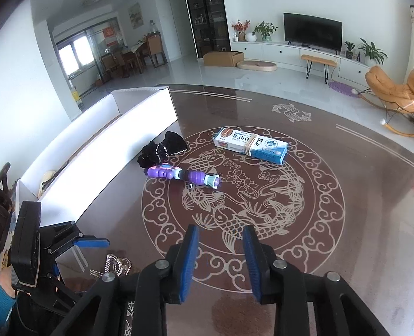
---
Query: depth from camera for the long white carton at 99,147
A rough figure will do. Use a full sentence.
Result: The range from the camera to the long white carton at 99,147 is 0.32 m.
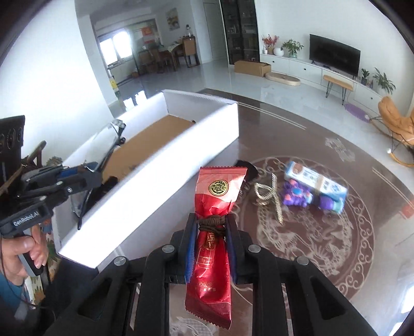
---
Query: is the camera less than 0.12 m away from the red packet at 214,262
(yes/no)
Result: yes
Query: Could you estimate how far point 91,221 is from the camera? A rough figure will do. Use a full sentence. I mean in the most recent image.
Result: The distance from the camera to point 91,221 is 0.20 m.
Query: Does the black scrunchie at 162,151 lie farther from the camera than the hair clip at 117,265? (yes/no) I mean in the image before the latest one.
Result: yes
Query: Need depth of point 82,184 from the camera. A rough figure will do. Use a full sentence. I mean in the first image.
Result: In camera coordinates, point 82,184 has a depth of 0.31 m.
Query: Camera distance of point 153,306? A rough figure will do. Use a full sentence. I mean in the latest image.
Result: Point 153,306 sits 0.04 m from the camera.
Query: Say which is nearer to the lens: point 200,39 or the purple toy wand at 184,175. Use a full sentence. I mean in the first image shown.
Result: Between the purple toy wand at 184,175 and point 200,39, the nearer to the camera turns out to be the purple toy wand at 184,175.
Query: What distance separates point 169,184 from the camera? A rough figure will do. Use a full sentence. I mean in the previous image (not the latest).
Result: Relative to the camera, point 169,184 sits at a depth of 0.33 m.
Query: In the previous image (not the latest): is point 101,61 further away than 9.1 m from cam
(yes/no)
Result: no
